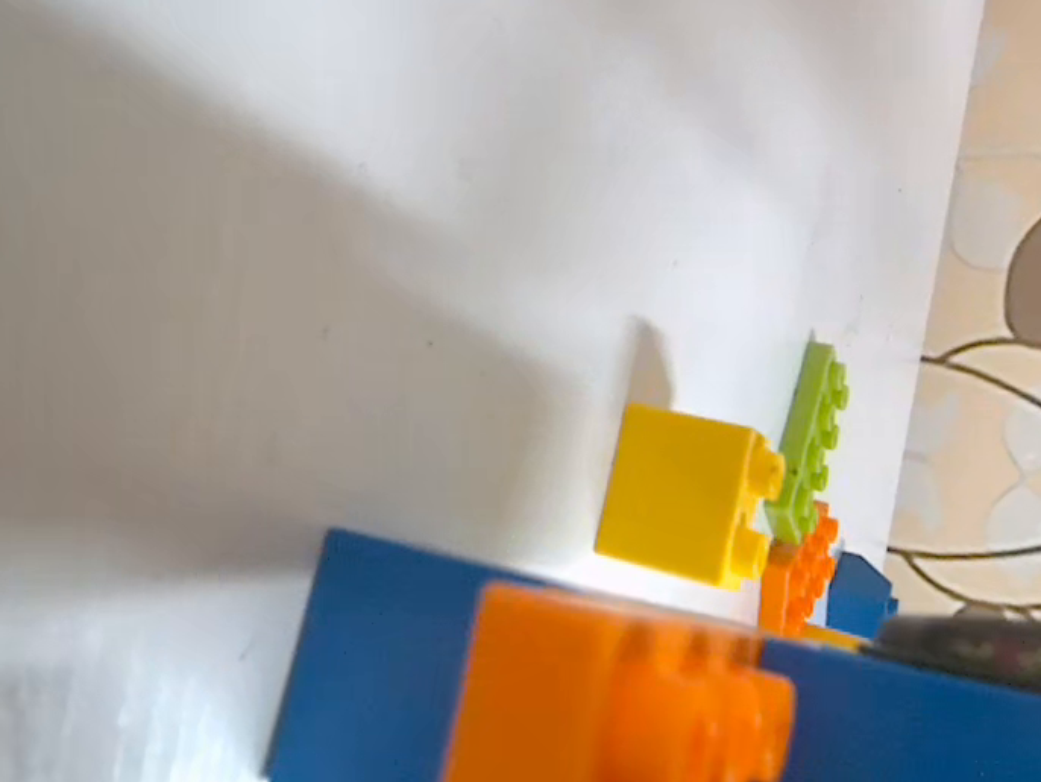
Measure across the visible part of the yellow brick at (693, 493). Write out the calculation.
Physical span ≈ 3.1 cm
Edges: (675, 574), (710, 419)
Apparent span = sqrt((710 - 675)^2 + (574 - 419)^2) = 159 px
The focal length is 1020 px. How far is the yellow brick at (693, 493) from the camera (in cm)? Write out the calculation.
Depth = focal length * physical span / apparent span = 1020 * 3.1 / 159 = 19.9 cm
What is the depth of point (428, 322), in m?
0.143
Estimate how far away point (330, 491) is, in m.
0.130
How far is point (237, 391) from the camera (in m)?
0.112
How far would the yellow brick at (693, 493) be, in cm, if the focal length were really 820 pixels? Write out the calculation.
Depth = focal length * physical span / apparent span = 820 * 3.1 / 159 = 16.0 cm
